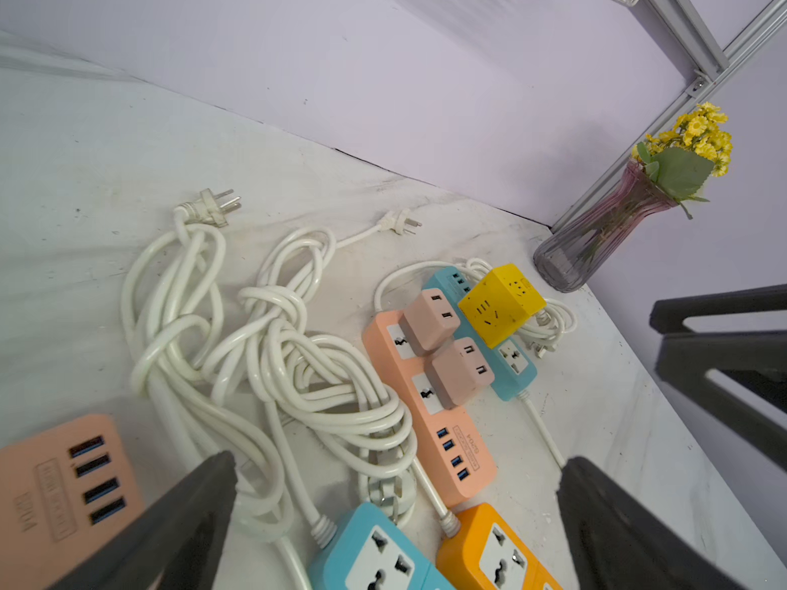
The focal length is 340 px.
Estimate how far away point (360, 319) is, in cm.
34.9
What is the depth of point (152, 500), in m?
0.188
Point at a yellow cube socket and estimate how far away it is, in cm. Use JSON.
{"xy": [506, 300], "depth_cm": 36.0}
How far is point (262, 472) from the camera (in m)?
0.220
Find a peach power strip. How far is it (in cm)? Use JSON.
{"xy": [452, 450], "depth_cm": 27.4}
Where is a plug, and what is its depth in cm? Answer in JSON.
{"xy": [458, 369], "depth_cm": 29.0}
